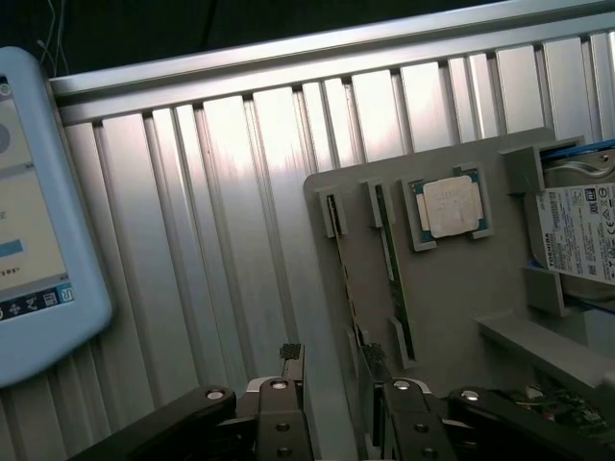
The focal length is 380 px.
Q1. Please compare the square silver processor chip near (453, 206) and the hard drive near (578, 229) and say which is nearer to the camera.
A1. The hard drive

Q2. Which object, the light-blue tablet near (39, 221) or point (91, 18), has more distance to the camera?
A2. Point (91, 18)

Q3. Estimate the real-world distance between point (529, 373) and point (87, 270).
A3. ~35.7 cm

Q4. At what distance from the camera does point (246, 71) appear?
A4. ~29.8 cm

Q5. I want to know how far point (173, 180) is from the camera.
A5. ~30.0 cm

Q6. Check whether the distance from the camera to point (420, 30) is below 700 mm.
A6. Yes

